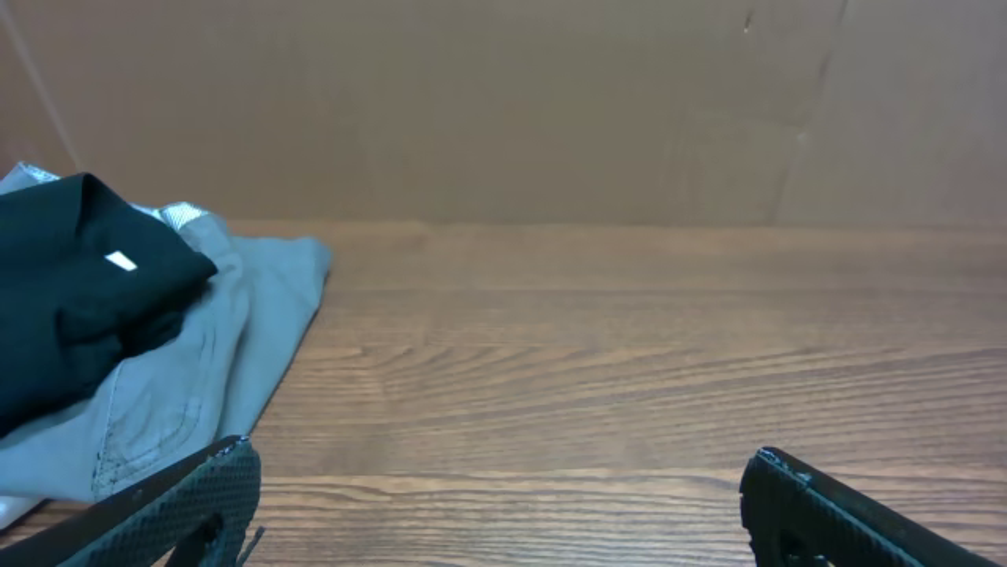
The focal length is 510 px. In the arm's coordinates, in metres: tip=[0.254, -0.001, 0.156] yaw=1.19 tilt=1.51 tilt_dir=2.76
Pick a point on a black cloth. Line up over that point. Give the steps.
Black cloth: at (88, 312)
Spot straight below the gripper: below the image
Gap right in the image ≈ -0.228 m
Gap up in the image ≈ 0.172 m
Image right, in the arm's axes = (cos(yaw), sin(yaw)) = (cos(1.19), sin(1.19)) = (0.372, 0.928)
Image up, in the arm's axes = (-sin(yaw), cos(yaw)) = (-0.928, 0.372)
Move = gap right × image right + gap up × image up = -0.228 × (0.372, 0.928) + 0.172 × (-0.928, 0.372) = (-0.244, -0.148) m
New position = tip + move = (0.254, -0.001) + (-0.244, -0.148) = (0.010, -0.149) m
Distance to move = √((-0.244)² + (-0.148)²) = 0.285 m
Lined up already (within 0.02 m)? 0.285 ≥ 0.02, so no
